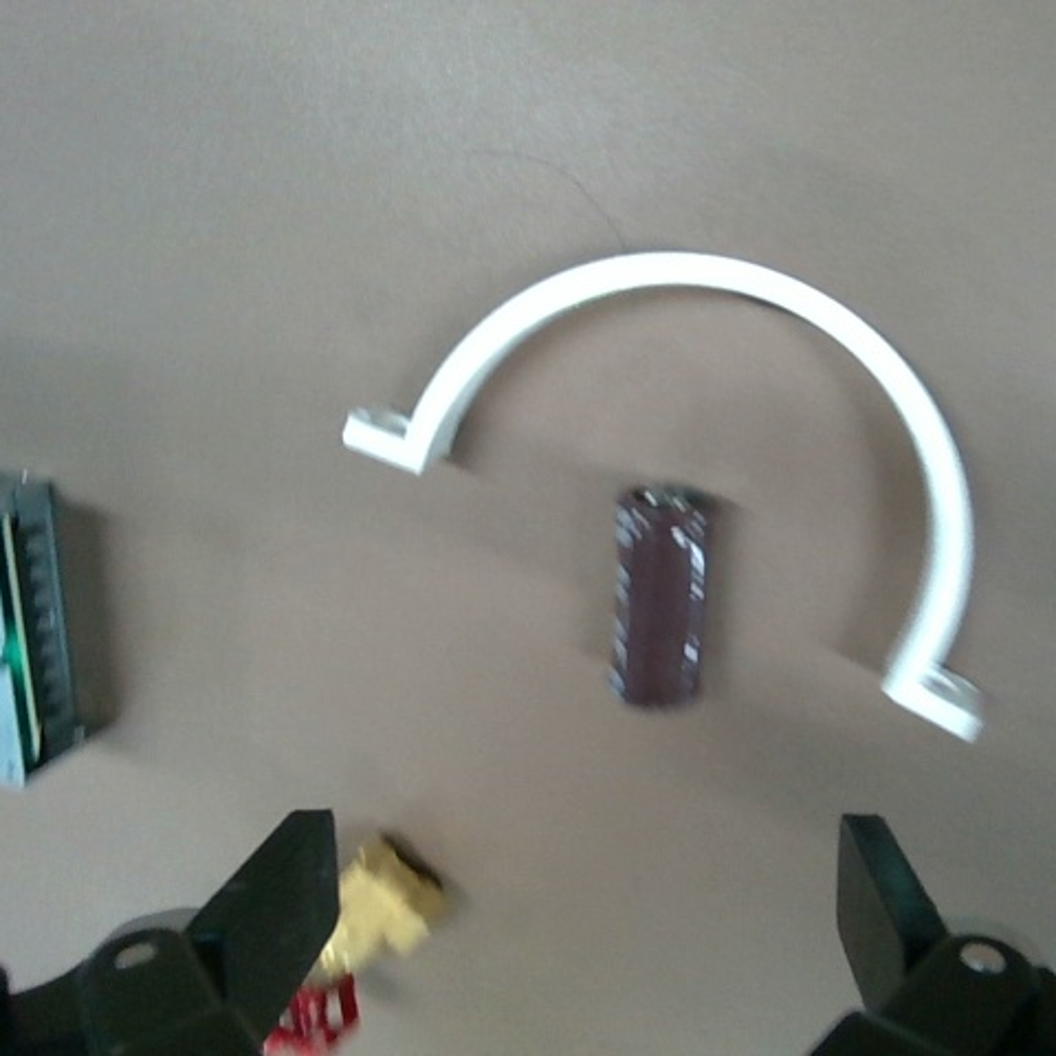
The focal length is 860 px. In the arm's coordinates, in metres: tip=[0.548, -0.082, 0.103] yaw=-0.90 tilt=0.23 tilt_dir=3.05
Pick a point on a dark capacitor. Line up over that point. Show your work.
Dark capacitor: pixel (656, 597)
Spot straight below the gripper: (653, 674)
Gap right in the picture ≈ 0.001 m
Gap up in the picture ≈ 0.024 m
Picture right, in the arm's axes = (cos(yaw), sin(yaw)) = (cos(-0.90), sin(-0.90)) = (0.622, -0.783)
Picture up, in the arm's axes = (-sin(yaw), cos(yaw)) = (0.783, 0.622)
Move = gap right · picture right + gap up · picture up = 0.001 · (0.622, -0.783) + 0.024 · (0.783, 0.622) = (0.019, 0.014) m
Target = tip + move = (0.548, -0.082) + (0.019, 0.014) = (0.567, -0.068) m
Distance to move = √(0.019² + 0.014²) = 0.024 m
Already lined up (within 0.02 m)? 0.024 ≥ 0.02, so no
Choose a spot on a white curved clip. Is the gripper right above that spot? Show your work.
White curved clip: pixel (828, 320)
Spot straight below the gripper: (653, 674)
Gap right in the picture ≈ 0.046 m
Gap up in the picture ≈ 0.100 m
Picture right, in the arm's axes = (cos(yaw), sin(yaw)) = (cos(-0.90), sin(-0.90)) = (0.622, -0.783)
Picture up, in the arm's axes = (-sin(yaw), cos(yaw)) = (0.783, 0.622)
Move = gap right · picture right + gap up · picture up = 0.046 · (0.622, -0.783) + 0.100 · (0.783, 0.622) = (0.107, 0.026) m
Target = tip + move = (0.548, -0.082) + (0.107, 0.026) = (0.655, -0.056) m
Distance to move = √(0.107² + 0.026²) = 0.110 m
Lined up (within 0.02 m)? 0.110 ≥ 0.02, so no
